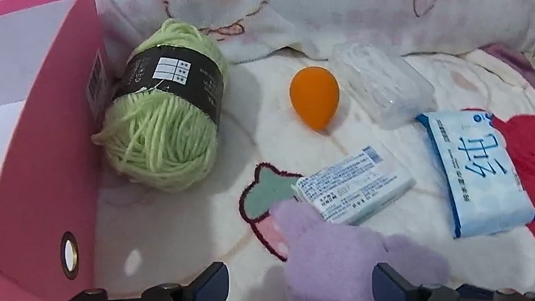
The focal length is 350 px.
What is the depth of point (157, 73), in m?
0.170
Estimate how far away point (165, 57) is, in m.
0.176
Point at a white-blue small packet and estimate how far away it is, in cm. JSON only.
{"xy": [353, 190], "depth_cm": 22.1}
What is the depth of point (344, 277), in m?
0.187
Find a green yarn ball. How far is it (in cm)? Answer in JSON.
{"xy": [167, 111], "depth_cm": 16.2}
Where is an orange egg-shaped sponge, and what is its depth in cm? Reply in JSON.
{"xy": [314, 97], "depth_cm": 23.4}
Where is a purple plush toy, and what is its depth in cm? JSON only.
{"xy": [334, 287], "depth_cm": 18.3}
